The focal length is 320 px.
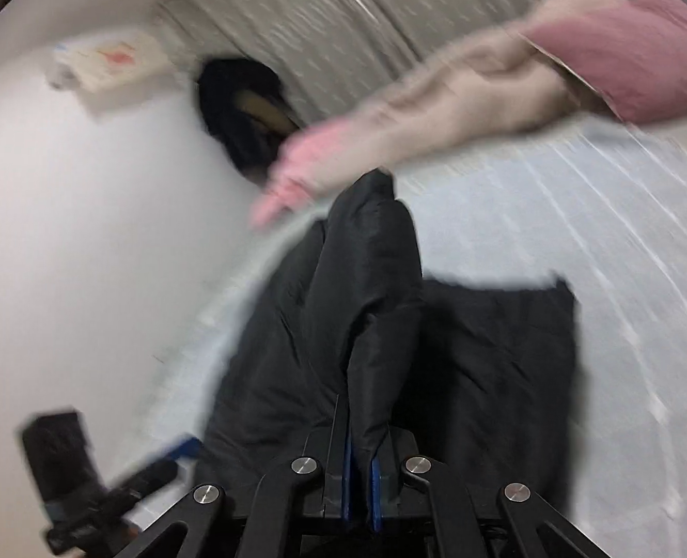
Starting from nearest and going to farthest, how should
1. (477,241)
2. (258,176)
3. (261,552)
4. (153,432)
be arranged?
(261,552), (477,241), (153,432), (258,176)

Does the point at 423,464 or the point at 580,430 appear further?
the point at 580,430

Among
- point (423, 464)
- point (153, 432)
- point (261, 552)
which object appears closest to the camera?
point (261, 552)

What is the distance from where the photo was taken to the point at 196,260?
5.346 ft

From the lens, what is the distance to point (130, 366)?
114.9cm

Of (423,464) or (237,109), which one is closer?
(423,464)

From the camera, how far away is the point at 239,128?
1.868 metres

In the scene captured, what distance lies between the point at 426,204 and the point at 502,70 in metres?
0.421

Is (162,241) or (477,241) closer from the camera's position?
(477,241)

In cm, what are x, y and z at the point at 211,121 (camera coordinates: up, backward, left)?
(111.3, -185.8, 91.6)

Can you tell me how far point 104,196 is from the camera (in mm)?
1224

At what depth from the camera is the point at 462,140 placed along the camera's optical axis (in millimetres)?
621

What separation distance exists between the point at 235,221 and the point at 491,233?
1.831m

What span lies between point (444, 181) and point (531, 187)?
0.661ft

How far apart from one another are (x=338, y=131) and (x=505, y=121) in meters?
0.836

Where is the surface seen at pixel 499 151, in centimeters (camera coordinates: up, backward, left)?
(26.6, -54.2, -30.6)

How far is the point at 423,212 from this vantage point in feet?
1.690

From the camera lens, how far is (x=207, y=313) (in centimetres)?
83.4

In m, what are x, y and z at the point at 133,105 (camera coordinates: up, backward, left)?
(1.147, -1.450, 1.337)

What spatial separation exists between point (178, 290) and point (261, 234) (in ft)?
2.464

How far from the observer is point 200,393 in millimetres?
508

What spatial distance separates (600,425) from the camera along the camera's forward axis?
5.36 inches

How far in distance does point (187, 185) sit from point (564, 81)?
1.874m
